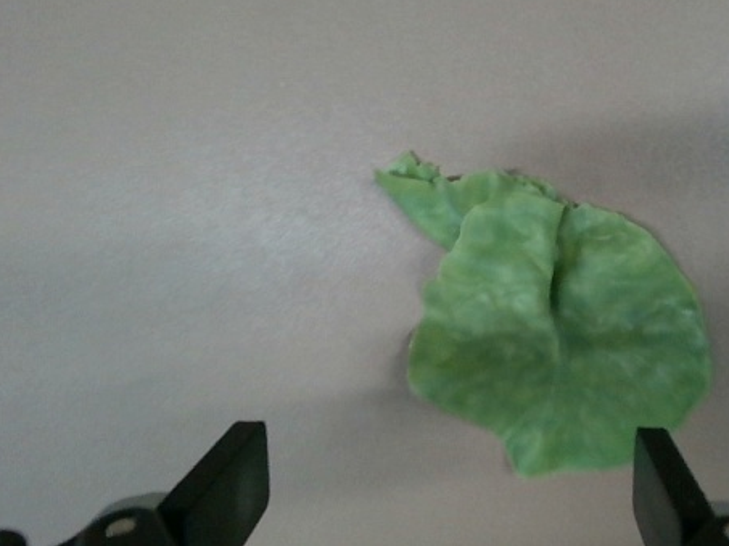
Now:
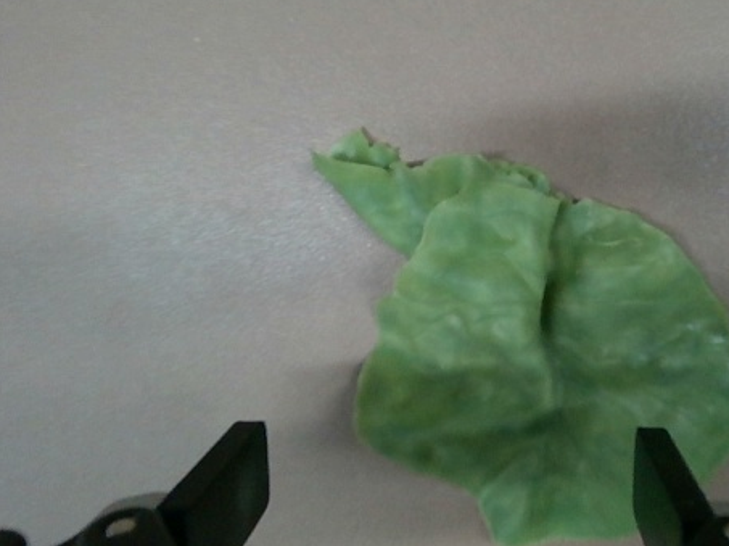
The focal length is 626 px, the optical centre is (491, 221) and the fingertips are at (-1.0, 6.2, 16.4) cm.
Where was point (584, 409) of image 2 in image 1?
[585, 364]
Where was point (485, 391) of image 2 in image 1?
[508, 351]
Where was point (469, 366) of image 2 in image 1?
[495, 332]
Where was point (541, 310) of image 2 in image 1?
[550, 288]
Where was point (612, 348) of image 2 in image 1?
[605, 318]
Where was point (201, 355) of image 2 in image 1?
[285, 329]
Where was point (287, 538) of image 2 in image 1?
[352, 473]
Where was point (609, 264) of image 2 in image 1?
[602, 253]
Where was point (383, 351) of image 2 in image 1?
[428, 323]
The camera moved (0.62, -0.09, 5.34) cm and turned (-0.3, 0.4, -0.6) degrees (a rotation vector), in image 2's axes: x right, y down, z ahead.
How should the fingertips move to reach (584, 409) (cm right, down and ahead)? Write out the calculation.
Match in image 1: (585, 364)
Lens distortion: small
With the camera's turn undone = (585, 364) rotated by (0.3, -0.4, 0.6) degrees = (579, 361)
Disparity in y = 361 - 409 = -48 px
Pixels from centre = 361 - 221 = 140 px
Depth = (focal length * move down - pixels from centre * move ahead) / disparity = (626 * (-0.09) - 140 * 5.34) / (-48) = (-56.34 - 747.6) / (-48) = -803.94 / (-48) = 16.7 cm
Right of the camera = (x - centre x) * depth / focal length = (584 - 491) * 16.7 / 626 = 2.5 cm
Down from the camera = (y - centre y) * depth / focal length = (409 - 221) * 16.7 / 626 = 5.0 cm
Offset = (right, down, depth) - fingertips = (2.5, 5.0, 16.7) - (-1.0, 6.2, 16.4) = (3.5, -1.2, 0.3) cm
If I closed now, would that point be between the fingertips? maybe
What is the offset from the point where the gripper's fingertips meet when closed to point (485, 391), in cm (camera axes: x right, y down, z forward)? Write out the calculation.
Match in image 1: (508, 351)
Lens distortion: small
With the camera's turn undone = (508, 351) rotated by (0.3, -0.4, 0.6) degrees = (502, 348)
Disparity in y = 348 - 391 = -43 px
Pixels from centre = 348 - 221 = 127 px
Depth = (focal length * move down - pixels from centre * move ahead) / disparity = (626 * (-0.09) - 127 * 5.34) / (-43) = (-56.34 - 678.18) / (-43) = -734.52 / (-43) = 17.1 cm
Right of the camera = (x - centre x) * depth / focal length = (485 - 491) * 17.1 / 626 = -0.2 cm
Down from the camera = (y - centre y) * depth / focal length = (391 - 221) * 17.1 / 626 = 4.6 cm
Offset = (right, down, depth) - fingertips = (-0.2, 4.6, 17.1) - (-1.0, 6.2, 16.4) = (0.8, -1.6, 0.7) cm
If I closed now, would that point be between the fingertips? maybe
